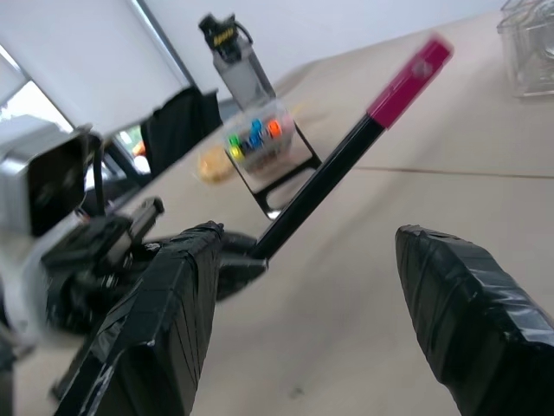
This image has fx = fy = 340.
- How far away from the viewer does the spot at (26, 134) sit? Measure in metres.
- 0.144 metres
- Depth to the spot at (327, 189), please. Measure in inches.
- 5.9 inches
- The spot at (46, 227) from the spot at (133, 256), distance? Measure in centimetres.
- 4.3 centimetres
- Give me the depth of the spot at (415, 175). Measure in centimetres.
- 27.7 centimetres
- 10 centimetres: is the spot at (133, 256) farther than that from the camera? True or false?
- True
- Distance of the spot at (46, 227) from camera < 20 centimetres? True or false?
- True
